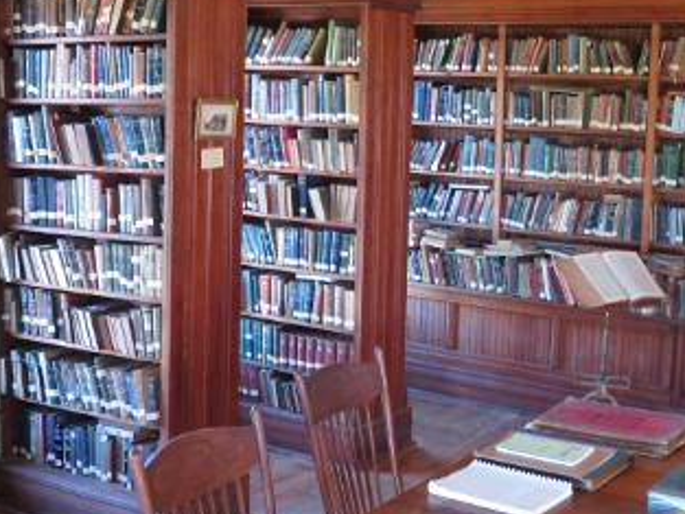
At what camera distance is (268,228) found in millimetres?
6198

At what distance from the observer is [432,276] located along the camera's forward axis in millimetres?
7227

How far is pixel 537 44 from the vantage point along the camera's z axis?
268 inches

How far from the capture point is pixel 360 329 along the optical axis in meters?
5.71

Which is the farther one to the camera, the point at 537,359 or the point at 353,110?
the point at 537,359

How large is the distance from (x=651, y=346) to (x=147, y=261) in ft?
10.4

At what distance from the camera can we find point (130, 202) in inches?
188

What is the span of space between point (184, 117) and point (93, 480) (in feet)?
5.32

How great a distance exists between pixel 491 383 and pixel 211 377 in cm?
270

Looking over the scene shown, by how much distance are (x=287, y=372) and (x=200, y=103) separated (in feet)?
6.81

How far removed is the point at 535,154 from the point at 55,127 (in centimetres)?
306

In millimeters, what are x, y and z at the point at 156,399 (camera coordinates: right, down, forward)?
(-775, 593, 4749)

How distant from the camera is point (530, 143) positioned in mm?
6893

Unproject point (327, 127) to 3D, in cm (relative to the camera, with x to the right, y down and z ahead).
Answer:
(-8, -69, 616)

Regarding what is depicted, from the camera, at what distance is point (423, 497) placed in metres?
2.78

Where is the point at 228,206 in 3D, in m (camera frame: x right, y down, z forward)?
(-0.47, -0.21, 4.77)

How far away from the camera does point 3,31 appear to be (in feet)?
16.6

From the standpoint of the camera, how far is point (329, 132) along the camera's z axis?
6.16 m

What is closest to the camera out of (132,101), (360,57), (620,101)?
(132,101)

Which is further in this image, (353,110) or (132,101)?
(353,110)

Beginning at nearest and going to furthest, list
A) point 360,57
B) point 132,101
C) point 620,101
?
point 132,101, point 360,57, point 620,101

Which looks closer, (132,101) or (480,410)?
(132,101)

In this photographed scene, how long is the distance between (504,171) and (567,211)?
453 mm
